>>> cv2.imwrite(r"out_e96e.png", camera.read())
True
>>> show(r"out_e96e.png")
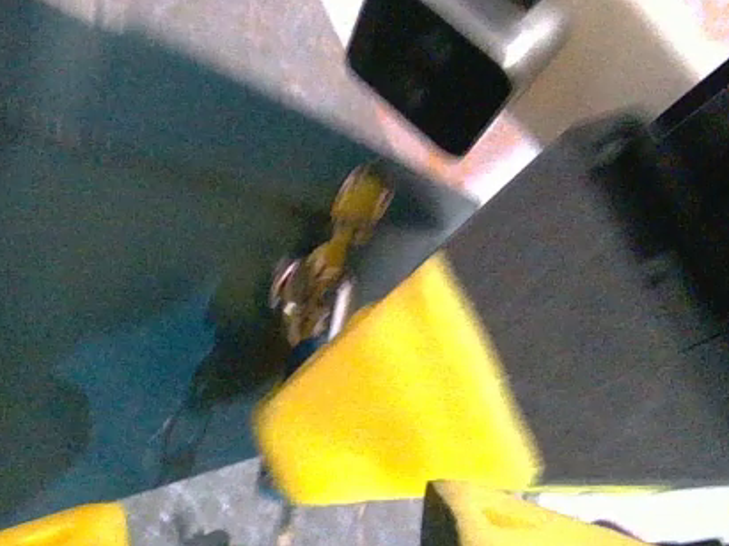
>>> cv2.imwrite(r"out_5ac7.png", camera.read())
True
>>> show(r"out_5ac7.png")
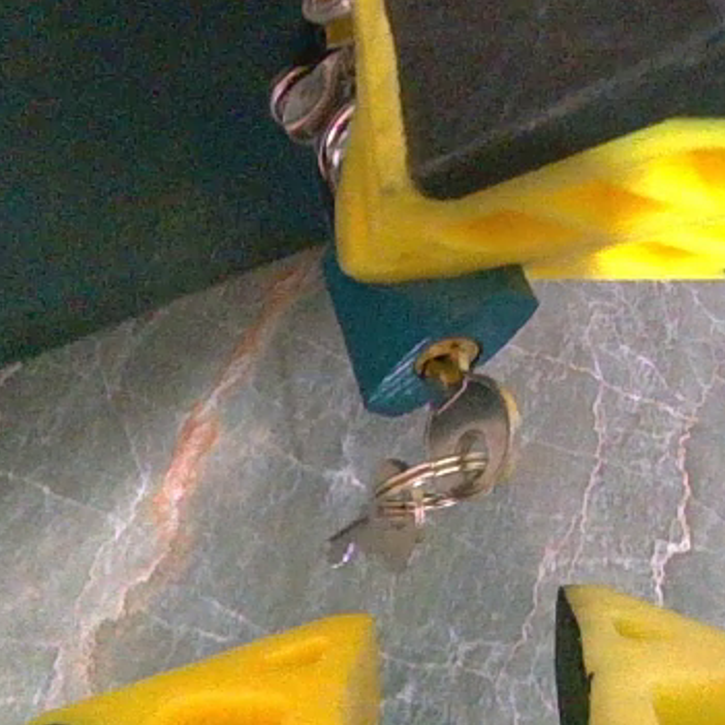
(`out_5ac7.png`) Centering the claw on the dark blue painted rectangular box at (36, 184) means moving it 0.051 m left and 0.046 m up.
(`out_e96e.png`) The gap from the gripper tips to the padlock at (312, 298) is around 0.054 m.
